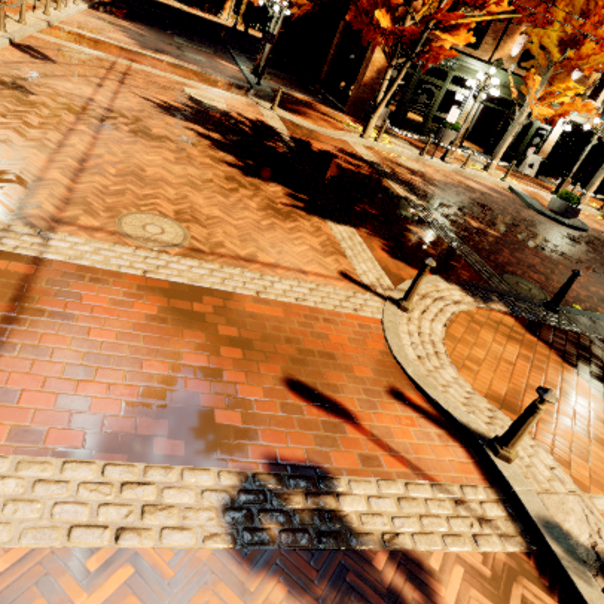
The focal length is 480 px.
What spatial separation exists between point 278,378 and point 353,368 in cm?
103

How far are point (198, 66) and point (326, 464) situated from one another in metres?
19.1

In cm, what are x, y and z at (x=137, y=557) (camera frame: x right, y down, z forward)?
(-105, 160, 312)

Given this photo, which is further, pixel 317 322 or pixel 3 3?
pixel 3 3

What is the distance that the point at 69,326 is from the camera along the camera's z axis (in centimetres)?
443

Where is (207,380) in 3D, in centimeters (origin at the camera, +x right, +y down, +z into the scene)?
(-91, 72, 457)

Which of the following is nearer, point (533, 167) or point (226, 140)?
point (226, 140)

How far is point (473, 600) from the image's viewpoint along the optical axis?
3837mm

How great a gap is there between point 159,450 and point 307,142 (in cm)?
1207

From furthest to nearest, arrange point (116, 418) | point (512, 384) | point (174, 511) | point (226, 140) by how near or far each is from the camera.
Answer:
point (226, 140)
point (512, 384)
point (116, 418)
point (174, 511)

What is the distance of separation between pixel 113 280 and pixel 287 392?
2311 mm

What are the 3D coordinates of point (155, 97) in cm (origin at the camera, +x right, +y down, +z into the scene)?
(-406, -566, 1240)

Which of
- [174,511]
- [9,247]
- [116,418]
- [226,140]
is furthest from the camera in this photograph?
[226,140]

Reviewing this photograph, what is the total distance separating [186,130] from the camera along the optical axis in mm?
10904

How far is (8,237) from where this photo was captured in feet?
16.9

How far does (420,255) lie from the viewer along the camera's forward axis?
372 inches

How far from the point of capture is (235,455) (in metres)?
4.01

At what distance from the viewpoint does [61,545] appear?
299 cm

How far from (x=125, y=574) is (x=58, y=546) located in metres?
0.44

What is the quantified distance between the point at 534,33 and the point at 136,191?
17.1 m

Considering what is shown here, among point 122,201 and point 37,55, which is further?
point 37,55

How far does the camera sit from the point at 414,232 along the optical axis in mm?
10468

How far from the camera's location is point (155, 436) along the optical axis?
3.86 metres
